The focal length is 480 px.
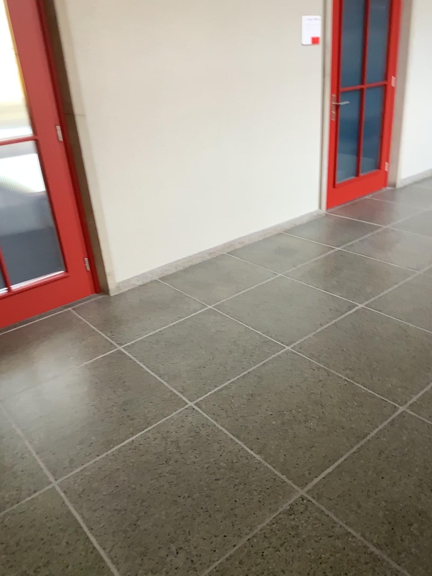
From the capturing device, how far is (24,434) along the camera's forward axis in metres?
2.15

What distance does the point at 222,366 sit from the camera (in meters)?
2.53

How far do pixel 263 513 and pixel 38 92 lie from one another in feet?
8.20

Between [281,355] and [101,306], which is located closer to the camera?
[281,355]

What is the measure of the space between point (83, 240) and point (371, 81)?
11.1 feet

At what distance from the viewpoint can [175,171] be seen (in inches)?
137

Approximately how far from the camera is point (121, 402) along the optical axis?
7.60 feet

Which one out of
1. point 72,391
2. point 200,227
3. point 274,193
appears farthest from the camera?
point 274,193

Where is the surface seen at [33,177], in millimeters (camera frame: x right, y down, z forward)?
(-1109, -658, 2898)

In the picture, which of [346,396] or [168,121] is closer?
[346,396]

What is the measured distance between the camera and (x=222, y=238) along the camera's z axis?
3.99 m

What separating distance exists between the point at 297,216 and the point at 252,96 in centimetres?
121

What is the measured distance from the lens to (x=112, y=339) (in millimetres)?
2842

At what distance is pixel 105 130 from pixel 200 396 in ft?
5.89

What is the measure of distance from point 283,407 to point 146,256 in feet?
5.73

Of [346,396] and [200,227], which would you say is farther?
[200,227]

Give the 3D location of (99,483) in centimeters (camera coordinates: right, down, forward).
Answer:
(-46, 77, 187)

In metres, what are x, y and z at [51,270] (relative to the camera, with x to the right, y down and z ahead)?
(-1.09, -0.11, 3.15)

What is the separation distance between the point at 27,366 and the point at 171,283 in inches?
47.5

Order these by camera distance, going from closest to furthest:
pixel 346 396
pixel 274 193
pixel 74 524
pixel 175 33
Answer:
pixel 74 524 < pixel 346 396 < pixel 175 33 < pixel 274 193

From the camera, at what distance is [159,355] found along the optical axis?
266 cm

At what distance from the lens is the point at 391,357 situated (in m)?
2.50

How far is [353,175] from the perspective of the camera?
4891mm
